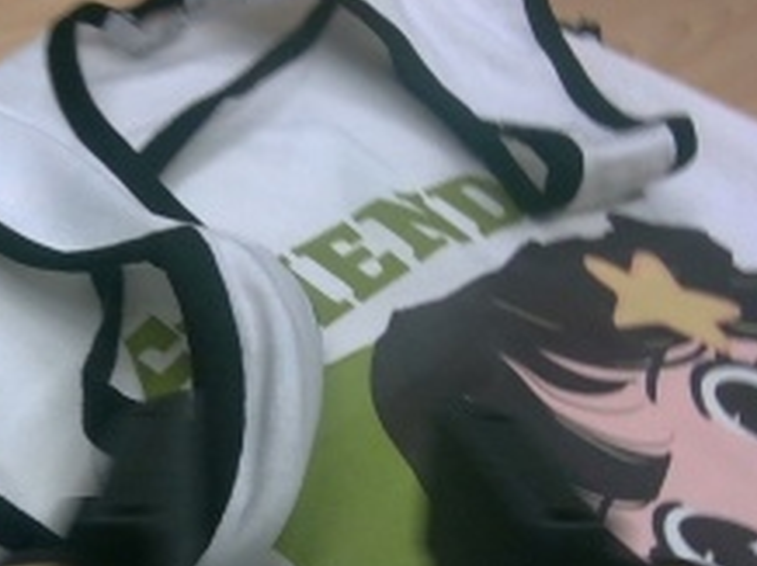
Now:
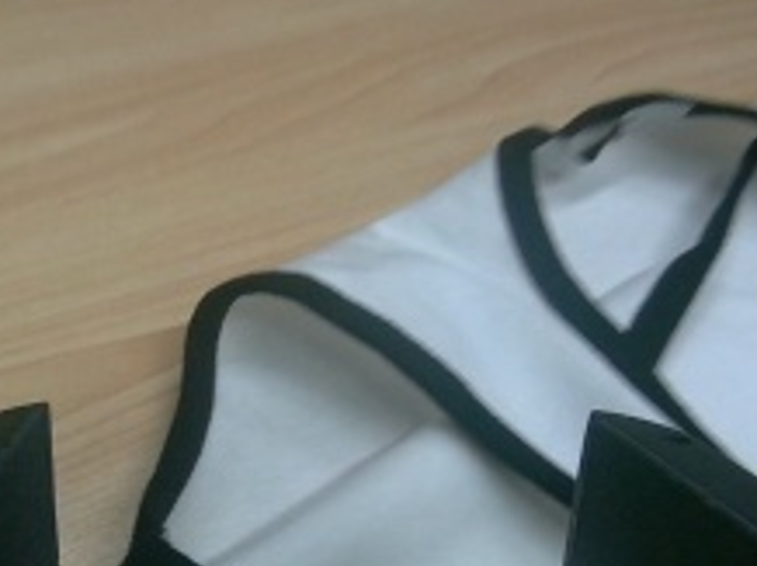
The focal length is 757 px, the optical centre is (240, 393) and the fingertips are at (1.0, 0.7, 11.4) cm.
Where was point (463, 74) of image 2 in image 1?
out of view
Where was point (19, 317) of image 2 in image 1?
out of view
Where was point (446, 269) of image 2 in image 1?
out of view
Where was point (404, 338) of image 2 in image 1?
out of view
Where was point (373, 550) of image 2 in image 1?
out of view
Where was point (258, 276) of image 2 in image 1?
out of view
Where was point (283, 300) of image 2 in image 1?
out of view
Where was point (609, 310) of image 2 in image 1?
[131, 138]
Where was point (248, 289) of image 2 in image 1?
out of view
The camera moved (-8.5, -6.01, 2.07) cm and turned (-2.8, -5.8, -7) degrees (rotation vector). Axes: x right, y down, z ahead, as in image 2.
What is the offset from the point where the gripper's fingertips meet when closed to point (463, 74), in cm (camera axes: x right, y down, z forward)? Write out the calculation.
In image 1: out of view, so can't triangulate
Estimated depth: about 25.5 cm
Right of the camera = (x - centre x) * depth / focal length = (463 - 240) * 25.5 / 757 = 7.5 cm
Down from the camera = (y - centre y) * depth / focal length = (74 - 393) * 25.5 / 757 = -10.7 cm
From the fingertips = (right, down, depth) - fingertips = (7.5, -10.7, 25.5) - (1.0, 0.7, 11.4) = (6.5, -11.4, 14.1) cm
Is that point where the fingertips would close? no
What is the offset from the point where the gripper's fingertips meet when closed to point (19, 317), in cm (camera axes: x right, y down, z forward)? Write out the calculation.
In image 1: out of view, so can't triangulate
Estimated depth: about 16.8 cm
Right of the camera = (x - centre x) * depth / focal length = (19 - 240) * 16.8 / 757 = -4.9 cm
Down from the camera = (y - centre y) * depth / focal length = (317 - 393) * 16.8 / 757 = -1.7 cm
From the fingertips = (right, down, depth) - fingertips = (-4.9, -1.7, 16.8) - (1.0, 0.7, 11.4) = (-5.9, -2.4, 5.4) cm
Is that point where the fingertips would close? no
